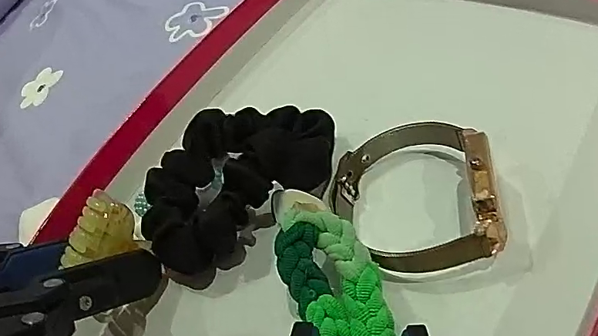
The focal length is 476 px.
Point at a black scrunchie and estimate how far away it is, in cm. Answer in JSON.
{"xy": [229, 180], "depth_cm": 17.0}
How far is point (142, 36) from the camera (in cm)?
27.8
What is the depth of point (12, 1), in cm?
41.8
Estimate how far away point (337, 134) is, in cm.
19.3
